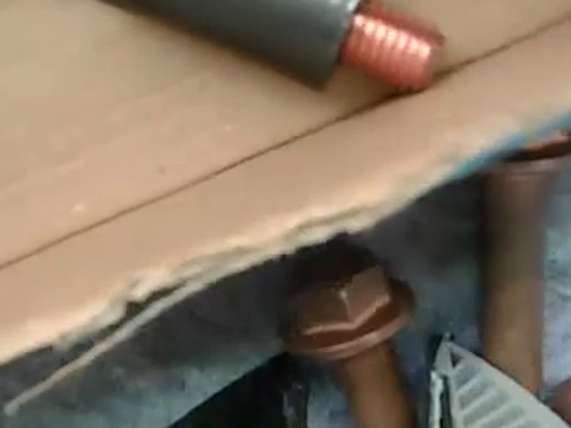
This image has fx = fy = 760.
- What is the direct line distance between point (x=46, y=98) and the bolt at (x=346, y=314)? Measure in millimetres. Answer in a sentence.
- The real-world distance between point (x=46, y=98) and the bolt at (x=346, y=314) is approximately 56 millimeters.
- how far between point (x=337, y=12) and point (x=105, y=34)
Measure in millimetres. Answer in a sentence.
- A straight line from point (x=337, y=12) to point (x=105, y=34) would be 38 millimeters long.
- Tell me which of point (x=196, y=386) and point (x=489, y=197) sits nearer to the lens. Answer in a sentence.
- Looking at point (x=196, y=386) and point (x=489, y=197), what sits nearer the lens is point (x=489, y=197).
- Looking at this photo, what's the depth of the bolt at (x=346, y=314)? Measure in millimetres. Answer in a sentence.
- From the viewpoint of this photo, the bolt at (x=346, y=314) is 103 millimeters away.
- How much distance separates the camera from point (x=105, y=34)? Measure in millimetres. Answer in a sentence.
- From the viewpoint of this photo, point (x=105, y=34) is 115 millimeters away.
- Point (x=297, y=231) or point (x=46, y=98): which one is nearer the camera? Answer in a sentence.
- In this photo, of point (x=297, y=231) and point (x=46, y=98), the one closer to the camera is point (x=297, y=231).
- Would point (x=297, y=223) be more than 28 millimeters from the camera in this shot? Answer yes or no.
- yes
